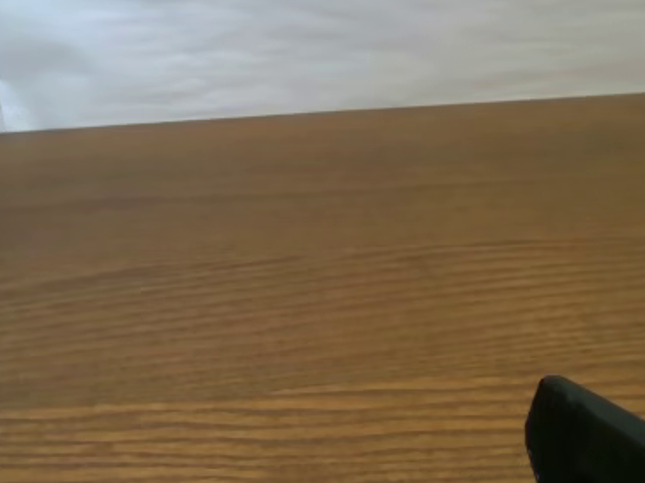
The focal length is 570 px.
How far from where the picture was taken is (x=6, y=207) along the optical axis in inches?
18.11

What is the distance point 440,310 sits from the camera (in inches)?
14.74

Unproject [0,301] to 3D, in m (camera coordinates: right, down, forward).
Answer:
(-0.218, 0.041, 0.362)

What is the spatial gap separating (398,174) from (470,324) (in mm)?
192

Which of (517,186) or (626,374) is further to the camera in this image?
(517,186)

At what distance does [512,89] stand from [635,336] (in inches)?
15.06

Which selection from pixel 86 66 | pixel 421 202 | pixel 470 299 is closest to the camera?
pixel 470 299

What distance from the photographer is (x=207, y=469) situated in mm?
272

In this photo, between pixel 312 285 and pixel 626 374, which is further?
pixel 312 285

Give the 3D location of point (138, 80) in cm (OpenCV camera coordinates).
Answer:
(-19.6, -17.1, 58.3)

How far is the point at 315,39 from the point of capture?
1.949 ft

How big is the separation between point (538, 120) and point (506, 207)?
190 millimetres

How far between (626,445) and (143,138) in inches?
22.20

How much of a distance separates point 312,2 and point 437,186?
0.23m

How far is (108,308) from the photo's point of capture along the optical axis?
36.3cm

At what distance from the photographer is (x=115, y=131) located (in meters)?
0.59

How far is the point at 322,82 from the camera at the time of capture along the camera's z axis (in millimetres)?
623

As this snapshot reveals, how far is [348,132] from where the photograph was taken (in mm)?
593

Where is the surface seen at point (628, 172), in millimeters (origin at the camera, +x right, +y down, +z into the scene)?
(264, -60, 531)

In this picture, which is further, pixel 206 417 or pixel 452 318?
pixel 452 318

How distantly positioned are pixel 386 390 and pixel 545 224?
0.21 meters

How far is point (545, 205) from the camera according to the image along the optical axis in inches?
19.02

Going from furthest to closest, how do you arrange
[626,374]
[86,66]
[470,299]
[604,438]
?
[86,66] > [470,299] > [626,374] > [604,438]
